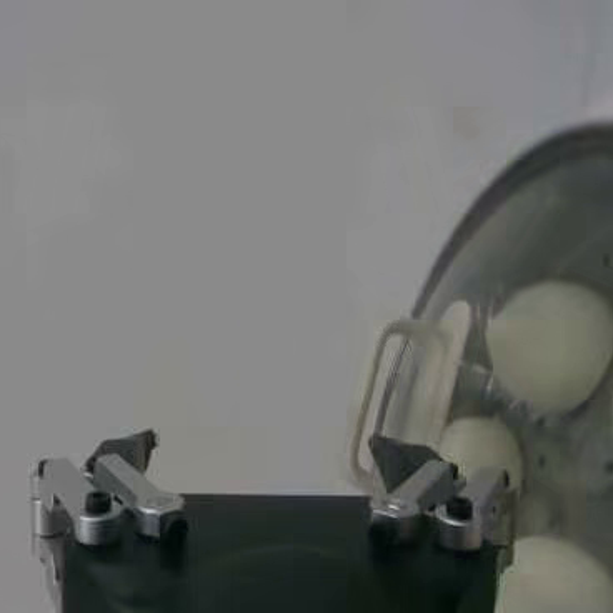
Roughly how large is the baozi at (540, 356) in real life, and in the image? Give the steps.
Actual size ~ 7.6 cm
Edge pixels: (516, 397), (584, 284)
Size in pixels = sqrt((584 - 516)**2 + (397 - 284)**2) = 132 px
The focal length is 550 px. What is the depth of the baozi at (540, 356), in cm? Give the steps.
Distance from the camera = focal length * actual size / size in pixels = 550 * 7.6 / 132 = 31.7 cm
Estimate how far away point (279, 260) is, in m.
0.588
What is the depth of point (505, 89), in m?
0.617
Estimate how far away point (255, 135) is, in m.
0.594
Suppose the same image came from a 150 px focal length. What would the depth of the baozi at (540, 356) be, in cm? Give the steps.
Distance from the camera = focal length * actual size / size in pixels = 150 * 7.6 / 132 = 8.6 cm
